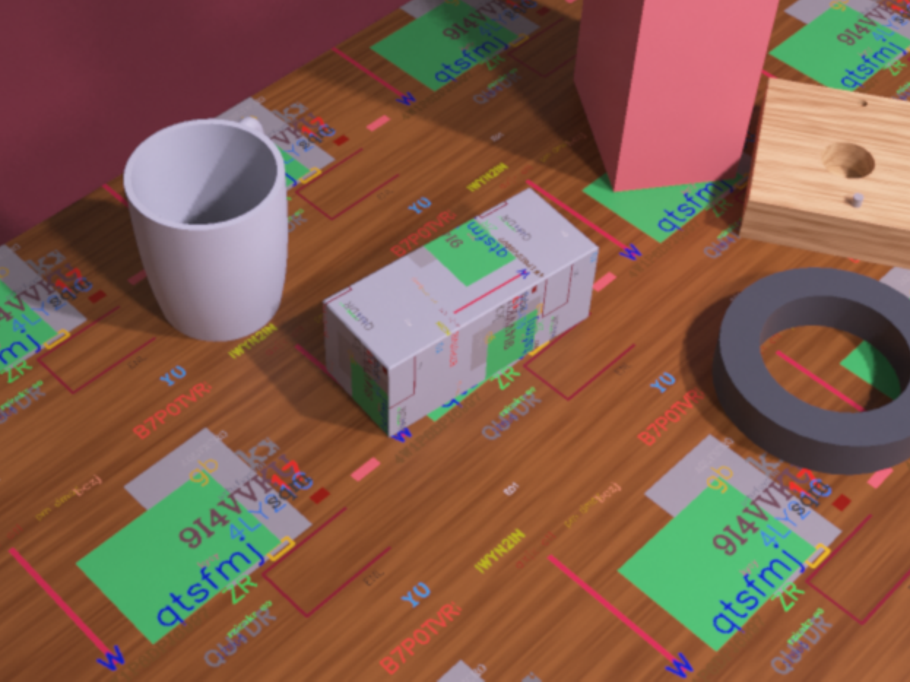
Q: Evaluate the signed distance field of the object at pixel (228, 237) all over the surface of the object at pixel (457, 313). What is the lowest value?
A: About 4 centimetres
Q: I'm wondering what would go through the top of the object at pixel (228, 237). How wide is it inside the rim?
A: About 7 centimetres
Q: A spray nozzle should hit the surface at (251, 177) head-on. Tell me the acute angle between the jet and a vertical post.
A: About 88 deg
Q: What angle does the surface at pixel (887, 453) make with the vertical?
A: About 0 deg
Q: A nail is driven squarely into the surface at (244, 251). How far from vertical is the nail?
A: About 89 deg
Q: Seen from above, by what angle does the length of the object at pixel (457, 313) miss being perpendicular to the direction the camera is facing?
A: About 38 deg
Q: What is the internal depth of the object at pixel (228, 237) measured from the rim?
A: About 9 centimetres
